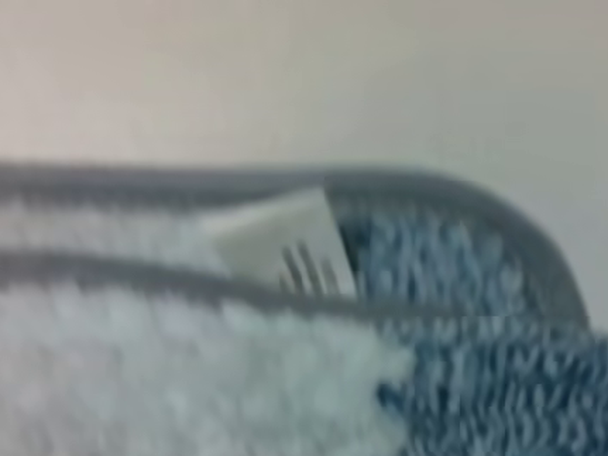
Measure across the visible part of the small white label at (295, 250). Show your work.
True span ≈ 2.0 cm
Opposite edges: (227, 268), (342, 239)
Span in pixels = √((342 − 227)² + (268 − 239)²) = 119 px
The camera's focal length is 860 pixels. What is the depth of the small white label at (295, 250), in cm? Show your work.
Depth = focal length × true span / span in pixels = 860 × 2.0 / 119 = 14.5 cm
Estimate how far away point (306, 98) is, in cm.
15.5
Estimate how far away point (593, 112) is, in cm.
15.3
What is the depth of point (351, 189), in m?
0.148
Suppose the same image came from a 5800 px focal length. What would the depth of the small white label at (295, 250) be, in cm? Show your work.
Depth = focal length × true span / span in pixels = 5800 × 2.0 / 119 = 97.5 cm
